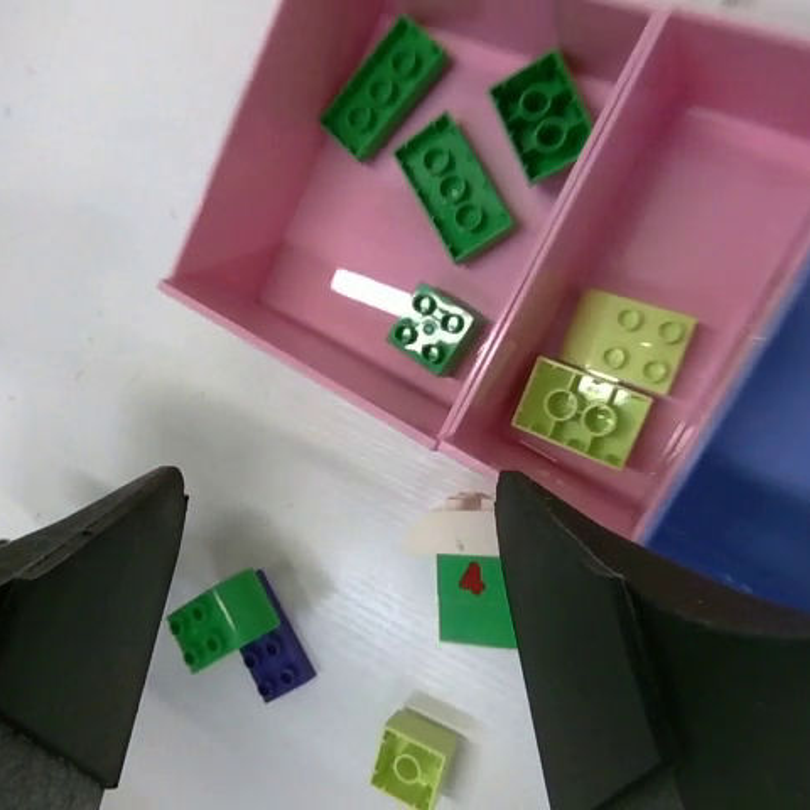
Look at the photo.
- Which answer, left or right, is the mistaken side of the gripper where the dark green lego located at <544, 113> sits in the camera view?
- Left
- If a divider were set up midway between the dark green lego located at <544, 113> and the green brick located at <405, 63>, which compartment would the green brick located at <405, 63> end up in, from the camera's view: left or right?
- Left
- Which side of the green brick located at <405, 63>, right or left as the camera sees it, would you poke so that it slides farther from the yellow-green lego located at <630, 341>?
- Right
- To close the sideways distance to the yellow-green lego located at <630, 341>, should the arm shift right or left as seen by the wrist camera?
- Right
